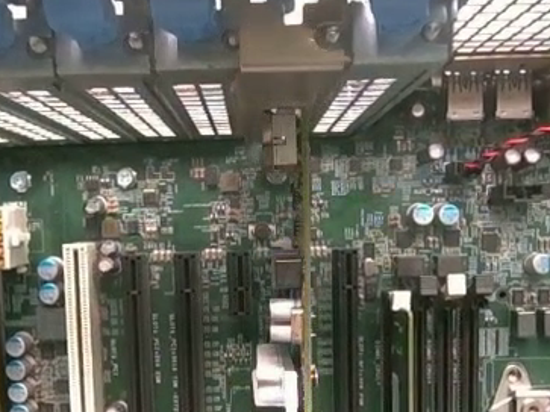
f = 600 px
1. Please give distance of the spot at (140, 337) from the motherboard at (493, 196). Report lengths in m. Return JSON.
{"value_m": 0.148}
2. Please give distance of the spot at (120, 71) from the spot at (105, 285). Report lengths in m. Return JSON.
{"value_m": 0.124}
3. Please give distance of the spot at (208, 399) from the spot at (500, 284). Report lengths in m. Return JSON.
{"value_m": 0.125}
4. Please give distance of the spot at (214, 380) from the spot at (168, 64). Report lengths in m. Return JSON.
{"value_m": 0.145}
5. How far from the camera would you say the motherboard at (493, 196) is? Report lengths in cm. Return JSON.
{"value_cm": 23.6}
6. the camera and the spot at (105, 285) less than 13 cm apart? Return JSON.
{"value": false}
